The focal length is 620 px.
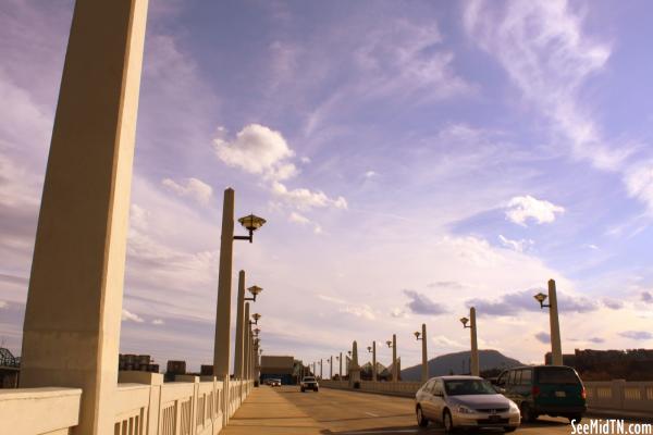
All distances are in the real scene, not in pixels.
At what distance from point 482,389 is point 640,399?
10717 millimetres

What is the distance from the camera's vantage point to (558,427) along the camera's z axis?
1820 centimetres

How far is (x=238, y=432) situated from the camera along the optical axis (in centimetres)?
1778

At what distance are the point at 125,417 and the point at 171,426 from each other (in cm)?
313

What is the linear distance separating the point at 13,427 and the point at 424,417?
16923 mm

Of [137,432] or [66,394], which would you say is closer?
[66,394]

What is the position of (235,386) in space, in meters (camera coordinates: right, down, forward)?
(-4.08, 7.59, 27.78)

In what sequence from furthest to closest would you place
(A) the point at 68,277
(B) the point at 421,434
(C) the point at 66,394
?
(B) the point at 421,434 > (A) the point at 68,277 > (C) the point at 66,394

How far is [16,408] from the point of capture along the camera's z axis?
10.3ft

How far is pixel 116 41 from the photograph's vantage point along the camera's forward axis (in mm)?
5480

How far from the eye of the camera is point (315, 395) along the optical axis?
54438 mm

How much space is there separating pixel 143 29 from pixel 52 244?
234 centimetres

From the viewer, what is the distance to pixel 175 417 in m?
8.87

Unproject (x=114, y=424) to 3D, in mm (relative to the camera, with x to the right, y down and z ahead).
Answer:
(-1775, 1739, 5195)

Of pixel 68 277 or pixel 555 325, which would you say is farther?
pixel 555 325

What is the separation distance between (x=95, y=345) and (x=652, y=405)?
24.2 meters

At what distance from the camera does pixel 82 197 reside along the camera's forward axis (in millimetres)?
4992

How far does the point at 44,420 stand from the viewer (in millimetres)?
3635

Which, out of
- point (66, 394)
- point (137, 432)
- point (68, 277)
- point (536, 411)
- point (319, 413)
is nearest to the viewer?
point (66, 394)

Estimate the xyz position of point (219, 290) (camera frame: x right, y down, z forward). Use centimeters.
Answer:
(-382, 262, 2206)

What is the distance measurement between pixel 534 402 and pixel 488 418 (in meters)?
4.86

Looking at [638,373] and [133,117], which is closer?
[133,117]

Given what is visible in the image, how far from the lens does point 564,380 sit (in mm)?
19688
